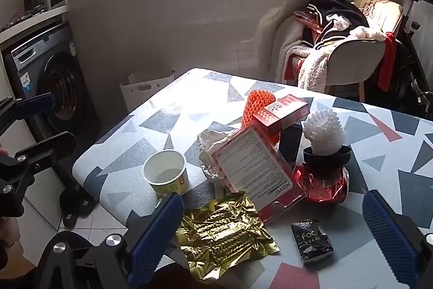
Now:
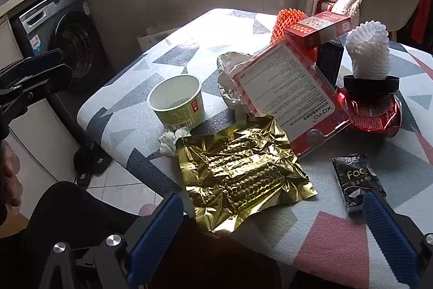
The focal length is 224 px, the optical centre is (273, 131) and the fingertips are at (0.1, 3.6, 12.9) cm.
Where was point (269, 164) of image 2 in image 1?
[242, 230]
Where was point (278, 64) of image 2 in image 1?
[248, 147]
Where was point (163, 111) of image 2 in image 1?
[157, 185]
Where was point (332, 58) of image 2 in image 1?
[293, 138]
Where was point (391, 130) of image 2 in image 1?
[338, 199]
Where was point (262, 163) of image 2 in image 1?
[237, 229]
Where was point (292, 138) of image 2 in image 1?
[259, 208]
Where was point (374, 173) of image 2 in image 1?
[324, 233]
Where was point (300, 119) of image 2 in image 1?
[265, 193]
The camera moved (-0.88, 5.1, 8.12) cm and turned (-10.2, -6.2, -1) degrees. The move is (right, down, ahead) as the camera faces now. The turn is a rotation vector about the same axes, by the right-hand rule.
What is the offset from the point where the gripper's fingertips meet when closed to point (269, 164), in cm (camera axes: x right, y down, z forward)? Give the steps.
In image 1: (242, 230)
Lens distortion: too large to triangulate
Depth by eye ≈ 23.7 cm
Right of the camera = (x − centre x) × depth / focal length = (269 − 273) × 23.7 / 224 = -0.4 cm
Down from the camera = (y − centre y) × depth / focal length = (164 − 131) × 23.7 / 224 = 3.5 cm
From the fingertips = (right, down, depth) − fingertips = (-0.4, 3.5, 23.7) − (0.1, 3.6, 12.9) = (-0.5, -0.1, 10.8) cm
Is that point where the fingertips would close? no
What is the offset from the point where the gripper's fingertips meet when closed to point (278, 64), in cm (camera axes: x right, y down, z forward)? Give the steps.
In image 1: (248, 147)
Lens distortion: small
Corrected for the turn = (248, 147) rotated by (10.2, 6.2, 1) degrees = (272, 107)
Parallax in y = 107 − 64 = 43 px
Pixels from centre = 107 − 131 = -24 px
Depth = (focal length × move down − pixels from centre × move ahead) / parallax = (224 × 5.1 − (-24) × 8.12) / 43 = (1142.4 − (-194.88)) / 43 = 1337.28 / 43 = 31.1 cm
Right of the camera ≈ 0.7 cm
Down from the camera ≈ -9.7 cm
From the fingertips = (right, down, depth) − fingertips = (0.7, -9.7, 31.1) − (0.1, 3.6, 12.9) = (0.6, -13.3, 18.2) cm
Is that point where the fingertips would close? no
